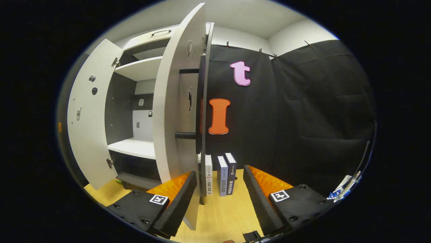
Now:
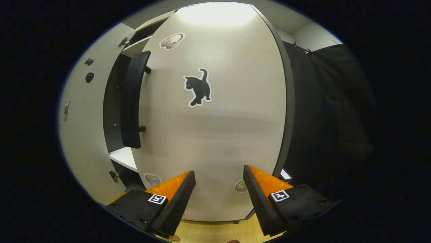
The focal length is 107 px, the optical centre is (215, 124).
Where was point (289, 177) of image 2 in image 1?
[235, 163]
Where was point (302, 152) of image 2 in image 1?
[263, 147]
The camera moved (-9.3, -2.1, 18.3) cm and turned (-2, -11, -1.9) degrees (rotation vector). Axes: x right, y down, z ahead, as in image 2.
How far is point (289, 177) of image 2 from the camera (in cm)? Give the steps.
Match in image 1: (235, 163)
Lens distortion: too large to triangulate
Depth ≈ 29.0 cm
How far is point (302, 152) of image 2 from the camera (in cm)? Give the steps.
Match in image 1: (263, 147)
Lens distortion: too large to triangulate
Depth ≈ 60.3 cm
